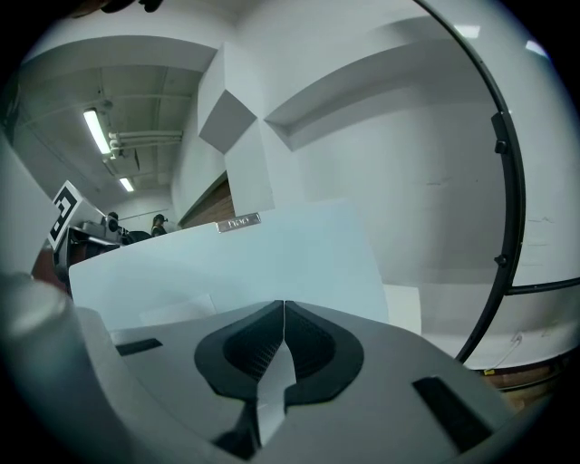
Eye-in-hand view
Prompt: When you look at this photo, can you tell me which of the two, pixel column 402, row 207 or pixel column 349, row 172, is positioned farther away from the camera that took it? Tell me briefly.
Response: Pixel column 349, row 172.

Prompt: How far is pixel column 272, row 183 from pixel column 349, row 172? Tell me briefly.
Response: Looks like 330 mm.

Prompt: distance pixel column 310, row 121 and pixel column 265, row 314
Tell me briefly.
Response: Roughly 759 mm.

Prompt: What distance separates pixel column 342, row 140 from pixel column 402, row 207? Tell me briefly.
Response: Around 364 mm.

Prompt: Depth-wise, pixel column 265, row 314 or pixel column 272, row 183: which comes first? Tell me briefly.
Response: Pixel column 265, row 314 is closest.

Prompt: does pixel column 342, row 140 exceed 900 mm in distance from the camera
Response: No.

